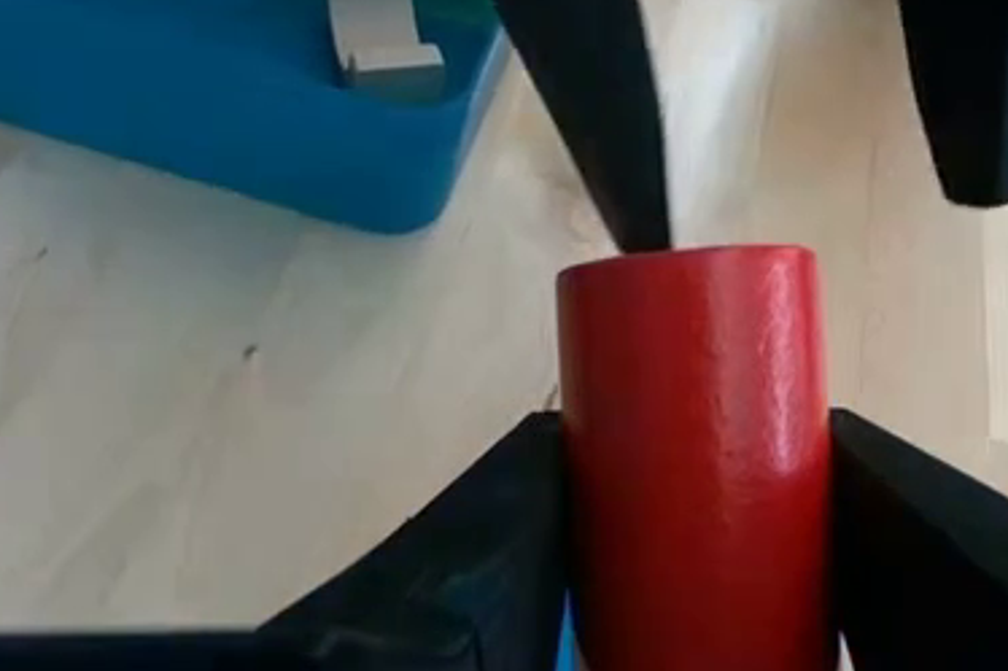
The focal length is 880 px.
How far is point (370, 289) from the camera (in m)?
0.276
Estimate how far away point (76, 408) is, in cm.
23.6
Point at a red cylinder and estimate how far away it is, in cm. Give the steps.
Position in the image: (694, 400)
Edges: (576, 533), (829, 521)
Span in pixels = sqrt((829 - 576)^2 + (533 - 521)^2) = 253 px
Actual span ≈ 2.6 cm
Depth = focal length * actual span / span in pixels = 880 * 2.6 / 253 = 9.0 cm
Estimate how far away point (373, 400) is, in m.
0.256
